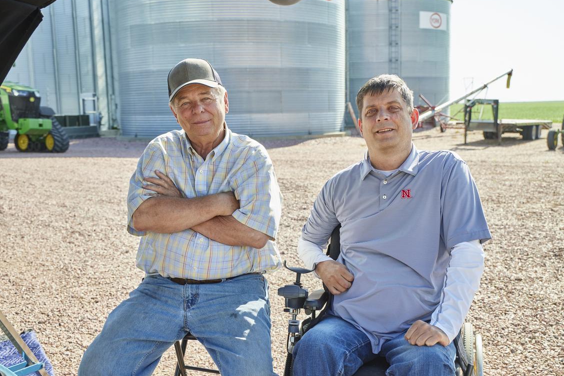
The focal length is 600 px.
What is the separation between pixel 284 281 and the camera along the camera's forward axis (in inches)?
207

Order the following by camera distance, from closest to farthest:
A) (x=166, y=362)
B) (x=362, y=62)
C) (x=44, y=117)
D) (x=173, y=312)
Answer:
(x=173, y=312), (x=166, y=362), (x=44, y=117), (x=362, y=62)

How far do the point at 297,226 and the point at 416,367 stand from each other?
5201 mm

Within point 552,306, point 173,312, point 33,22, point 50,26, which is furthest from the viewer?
point 50,26

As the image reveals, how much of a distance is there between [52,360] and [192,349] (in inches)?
33.2

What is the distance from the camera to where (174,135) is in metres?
3.10

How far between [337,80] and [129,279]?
1796 centimetres

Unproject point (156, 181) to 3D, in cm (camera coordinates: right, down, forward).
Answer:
(-61, -3, 293)

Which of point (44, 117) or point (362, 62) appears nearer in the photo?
point (44, 117)

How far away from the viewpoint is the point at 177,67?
3.00m

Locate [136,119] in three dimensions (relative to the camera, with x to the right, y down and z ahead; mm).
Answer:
(-5074, -2401, 21176)

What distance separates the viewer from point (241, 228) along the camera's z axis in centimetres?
278

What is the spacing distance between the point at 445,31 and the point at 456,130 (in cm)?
604

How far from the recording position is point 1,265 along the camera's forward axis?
574 cm

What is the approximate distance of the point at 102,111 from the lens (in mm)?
25105

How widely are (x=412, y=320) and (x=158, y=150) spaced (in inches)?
57.5

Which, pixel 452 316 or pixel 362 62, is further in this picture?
pixel 362 62

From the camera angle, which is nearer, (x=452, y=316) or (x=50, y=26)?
(x=452, y=316)

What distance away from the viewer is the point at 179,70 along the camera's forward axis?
2975 millimetres

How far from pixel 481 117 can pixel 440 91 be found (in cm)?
830

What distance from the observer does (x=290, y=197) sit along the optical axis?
9335 millimetres

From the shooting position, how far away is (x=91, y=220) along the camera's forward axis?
7.75 m

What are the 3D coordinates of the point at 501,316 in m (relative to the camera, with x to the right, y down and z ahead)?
(1.59, 0.93, 4.35)
